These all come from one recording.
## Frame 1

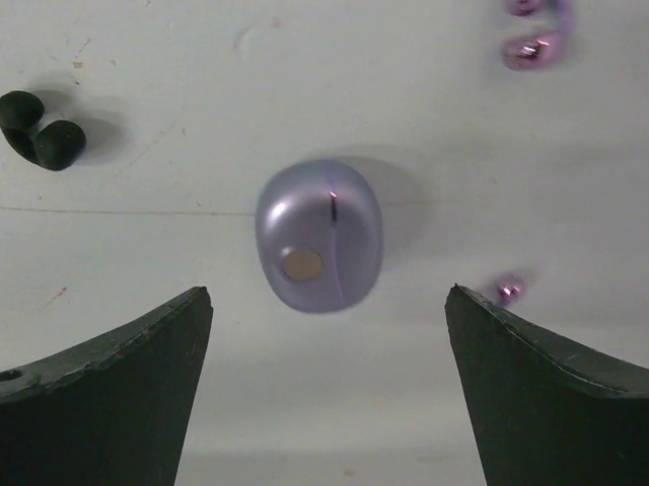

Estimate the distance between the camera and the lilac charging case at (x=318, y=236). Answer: 6.1 inches
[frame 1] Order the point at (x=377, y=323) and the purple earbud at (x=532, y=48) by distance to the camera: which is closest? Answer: The purple earbud at (x=532, y=48)
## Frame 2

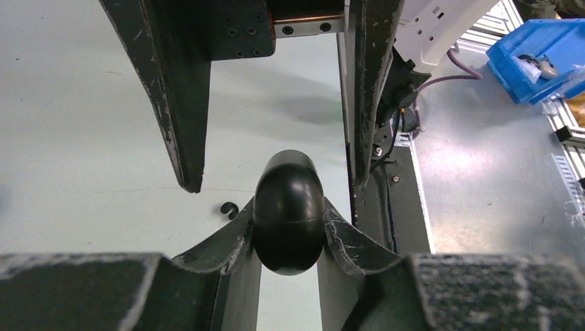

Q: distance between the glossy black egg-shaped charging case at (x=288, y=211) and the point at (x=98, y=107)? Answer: 18.0 inches
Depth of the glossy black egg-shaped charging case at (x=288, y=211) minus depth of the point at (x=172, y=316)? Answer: 2.8 inches
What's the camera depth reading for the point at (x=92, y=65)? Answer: 18.4 inches
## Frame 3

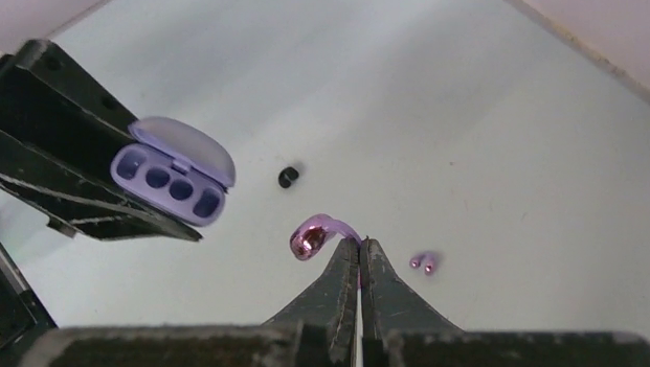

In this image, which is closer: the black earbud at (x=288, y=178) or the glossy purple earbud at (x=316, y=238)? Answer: The glossy purple earbud
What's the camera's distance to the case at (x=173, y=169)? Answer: 10.2 inches
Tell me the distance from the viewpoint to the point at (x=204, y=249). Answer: 20.8 inches
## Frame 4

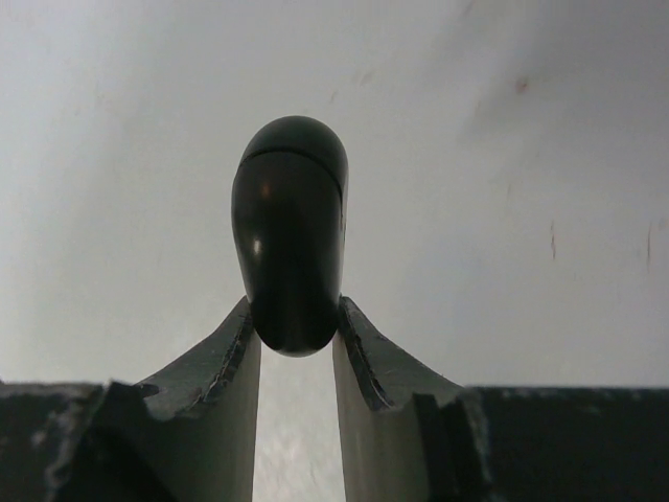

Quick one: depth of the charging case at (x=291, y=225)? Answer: 3.6 inches
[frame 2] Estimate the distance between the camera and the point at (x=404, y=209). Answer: 18.6 inches
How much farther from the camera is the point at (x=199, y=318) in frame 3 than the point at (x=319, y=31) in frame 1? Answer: 14.1 inches
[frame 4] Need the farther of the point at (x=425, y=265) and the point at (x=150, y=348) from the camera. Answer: The point at (x=150, y=348)
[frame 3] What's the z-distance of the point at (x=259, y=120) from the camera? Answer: 23.2 inches
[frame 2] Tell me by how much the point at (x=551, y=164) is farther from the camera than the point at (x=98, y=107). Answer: 6.6 inches
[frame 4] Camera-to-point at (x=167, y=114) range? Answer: 8.9 inches
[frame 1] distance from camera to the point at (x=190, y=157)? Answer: 6.3 inches
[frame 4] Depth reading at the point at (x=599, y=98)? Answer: 6.1 inches
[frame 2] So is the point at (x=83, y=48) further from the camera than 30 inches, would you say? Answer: No
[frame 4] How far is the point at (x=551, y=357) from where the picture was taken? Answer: 7.3 inches
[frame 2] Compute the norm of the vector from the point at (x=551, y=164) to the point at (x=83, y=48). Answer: 35.5 inches
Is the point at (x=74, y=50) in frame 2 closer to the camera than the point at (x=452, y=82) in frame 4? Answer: No
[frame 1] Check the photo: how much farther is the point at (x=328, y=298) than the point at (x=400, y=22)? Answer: 1.1 inches
